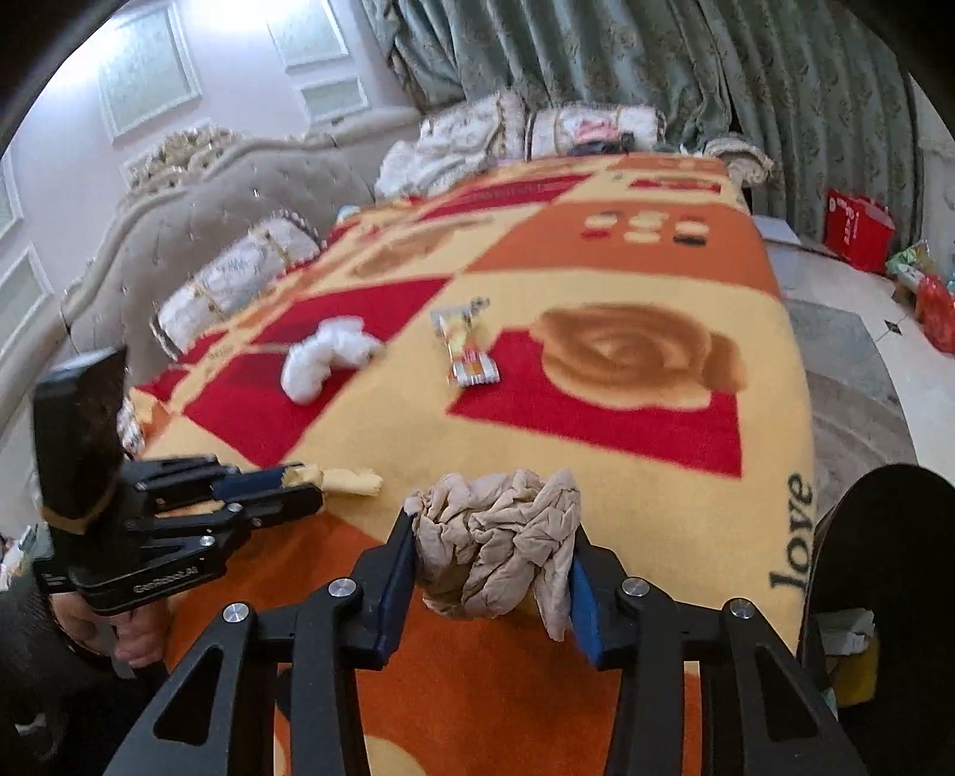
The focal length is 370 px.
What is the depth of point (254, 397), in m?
0.32
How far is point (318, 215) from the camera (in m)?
1.25
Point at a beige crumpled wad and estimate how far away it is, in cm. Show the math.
Pixel: (498, 537)
Endpoints: (416, 538), (572, 557)
Apparent size = √((572 - 416)² + (557 - 538)²) = 157 px
True size ≈ 4.3 cm
Distance = focal length · true size / apparent size = 370 · 4.3 / 157 = 10.1 cm
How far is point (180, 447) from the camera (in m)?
0.31
